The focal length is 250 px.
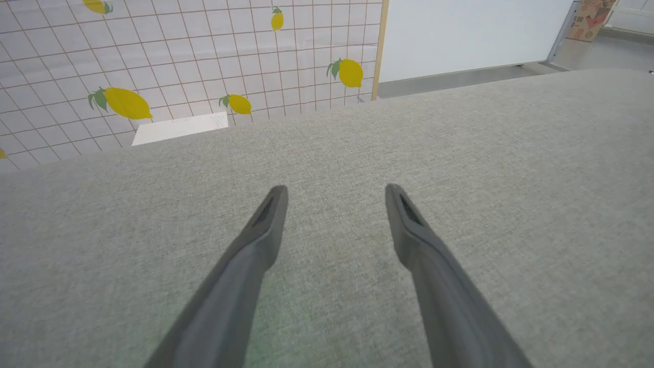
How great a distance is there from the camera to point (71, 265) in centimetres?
12.2

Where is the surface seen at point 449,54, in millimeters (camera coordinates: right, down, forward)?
(535, -511, 1052)

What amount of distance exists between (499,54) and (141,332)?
152.3 centimetres

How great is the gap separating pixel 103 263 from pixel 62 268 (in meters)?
0.02

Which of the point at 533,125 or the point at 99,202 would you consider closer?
the point at 99,202

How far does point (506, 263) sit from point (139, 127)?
79.8 cm

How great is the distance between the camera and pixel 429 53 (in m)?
1.02

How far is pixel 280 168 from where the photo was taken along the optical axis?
7.31 inches

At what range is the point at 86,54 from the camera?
51.8 centimetres

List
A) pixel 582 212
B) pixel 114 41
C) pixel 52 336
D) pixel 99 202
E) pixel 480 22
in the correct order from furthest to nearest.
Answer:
pixel 480 22 > pixel 114 41 > pixel 99 202 > pixel 582 212 > pixel 52 336

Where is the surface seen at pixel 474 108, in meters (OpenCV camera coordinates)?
(0.163, -0.072, 0.267)

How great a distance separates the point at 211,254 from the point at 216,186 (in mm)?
57

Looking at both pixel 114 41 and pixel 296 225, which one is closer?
pixel 296 225

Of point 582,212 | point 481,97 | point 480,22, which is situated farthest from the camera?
point 480,22

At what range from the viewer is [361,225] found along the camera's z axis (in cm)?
13.9

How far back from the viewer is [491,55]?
113.6cm

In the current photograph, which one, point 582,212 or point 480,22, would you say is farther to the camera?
point 480,22

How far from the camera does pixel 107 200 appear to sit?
0.16m

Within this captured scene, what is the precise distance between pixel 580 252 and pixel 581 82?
0.35 m

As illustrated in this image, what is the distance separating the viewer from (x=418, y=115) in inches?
10.10

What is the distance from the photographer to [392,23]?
882mm

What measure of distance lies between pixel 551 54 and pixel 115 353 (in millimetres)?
1862

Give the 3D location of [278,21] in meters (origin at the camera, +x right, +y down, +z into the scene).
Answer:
(-0.112, -0.373, 0.608)
